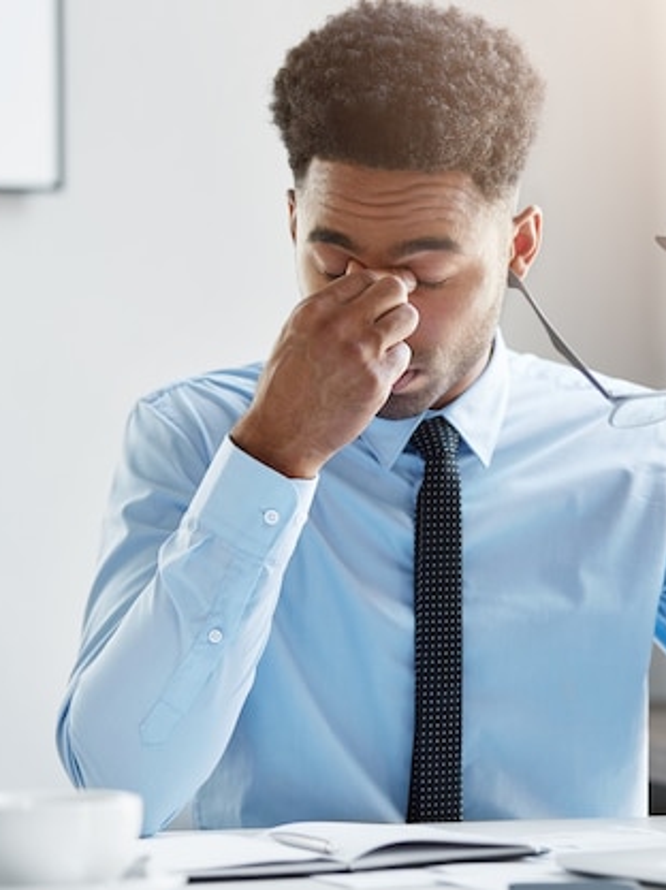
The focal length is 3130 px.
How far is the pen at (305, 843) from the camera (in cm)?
265.9
